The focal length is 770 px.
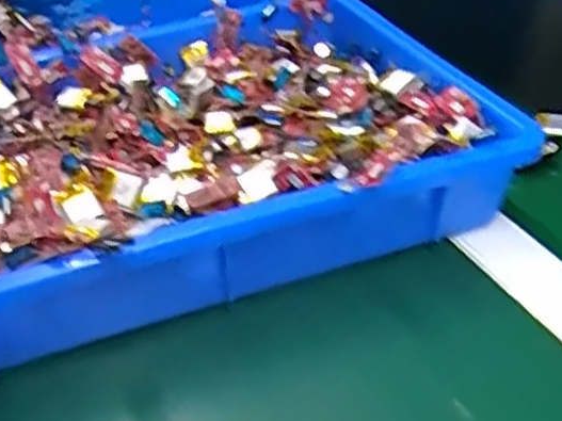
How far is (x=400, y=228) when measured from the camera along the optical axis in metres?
0.426

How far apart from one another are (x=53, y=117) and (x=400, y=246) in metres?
0.245

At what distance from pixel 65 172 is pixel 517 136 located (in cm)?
24.0

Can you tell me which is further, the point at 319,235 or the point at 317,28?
the point at 317,28

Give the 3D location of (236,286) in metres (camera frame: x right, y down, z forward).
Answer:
(-0.024, 0.040, 0.400)

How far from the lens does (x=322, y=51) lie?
553 millimetres

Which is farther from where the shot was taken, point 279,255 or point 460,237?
point 460,237

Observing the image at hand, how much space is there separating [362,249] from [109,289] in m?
0.142

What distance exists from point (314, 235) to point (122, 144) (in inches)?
5.74

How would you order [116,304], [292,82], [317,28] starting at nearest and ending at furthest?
[116,304], [292,82], [317,28]

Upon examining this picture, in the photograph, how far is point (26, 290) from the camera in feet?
1.101

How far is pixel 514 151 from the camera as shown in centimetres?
42.1

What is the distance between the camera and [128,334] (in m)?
0.388

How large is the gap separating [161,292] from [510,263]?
18.8cm

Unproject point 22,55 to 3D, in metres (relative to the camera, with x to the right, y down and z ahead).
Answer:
(-0.170, -0.102, 0.501)

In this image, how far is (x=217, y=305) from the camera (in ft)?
1.318

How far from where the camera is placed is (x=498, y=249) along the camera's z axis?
441 millimetres

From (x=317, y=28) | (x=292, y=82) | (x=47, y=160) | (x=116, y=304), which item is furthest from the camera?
(x=317, y=28)

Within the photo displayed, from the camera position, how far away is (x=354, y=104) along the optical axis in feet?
1.542

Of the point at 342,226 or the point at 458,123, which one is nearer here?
the point at 342,226

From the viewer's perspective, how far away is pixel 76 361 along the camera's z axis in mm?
379

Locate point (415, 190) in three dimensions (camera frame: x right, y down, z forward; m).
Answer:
(0.068, -0.010, 0.405)

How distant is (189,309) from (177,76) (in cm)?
21.1
